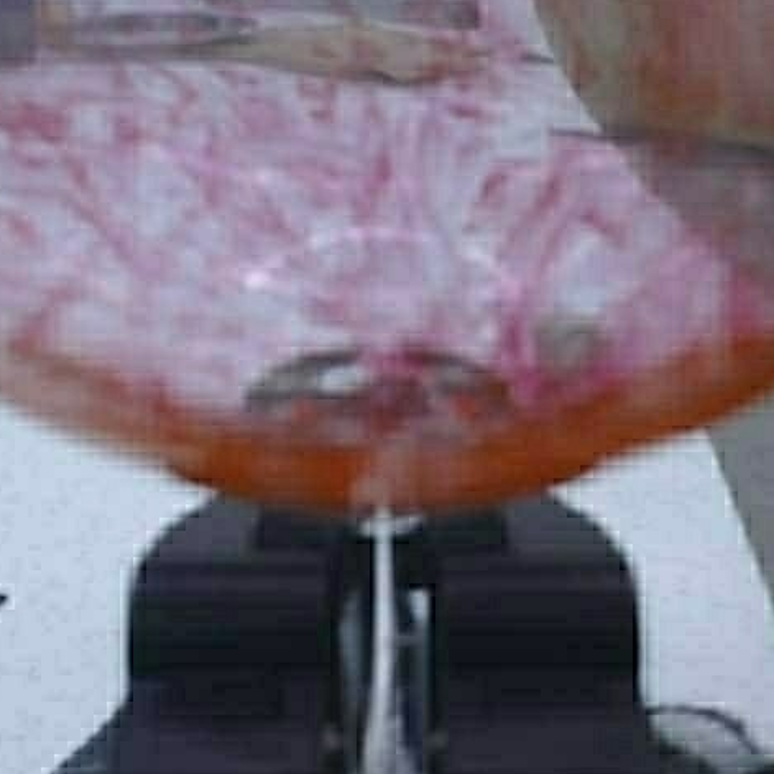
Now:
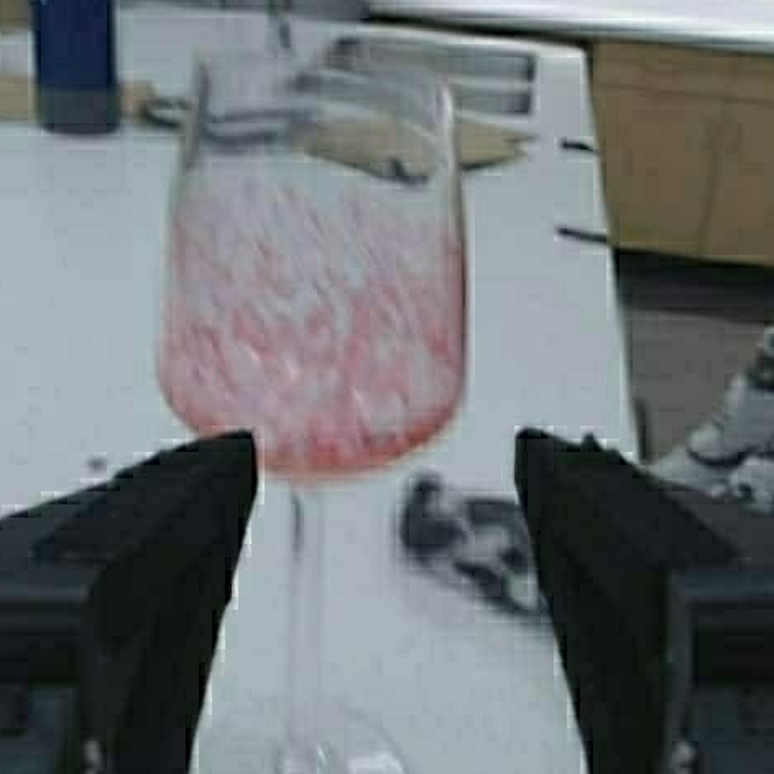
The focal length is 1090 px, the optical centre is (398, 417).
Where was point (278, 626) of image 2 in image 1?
out of view
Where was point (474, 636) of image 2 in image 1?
out of view
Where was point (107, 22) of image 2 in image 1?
out of view
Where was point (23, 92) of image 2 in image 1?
out of view
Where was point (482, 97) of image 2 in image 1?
out of view
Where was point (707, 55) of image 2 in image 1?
out of view
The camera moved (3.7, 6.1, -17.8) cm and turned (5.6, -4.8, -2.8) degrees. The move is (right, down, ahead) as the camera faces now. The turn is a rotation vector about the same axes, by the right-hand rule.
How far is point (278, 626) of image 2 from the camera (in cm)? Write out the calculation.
Match in image 1: out of view, so can't triangulate
Depth ≈ 41.4 cm
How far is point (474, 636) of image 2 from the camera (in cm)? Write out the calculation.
Match in image 1: out of view, so can't triangulate
Depth ≈ 41.3 cm
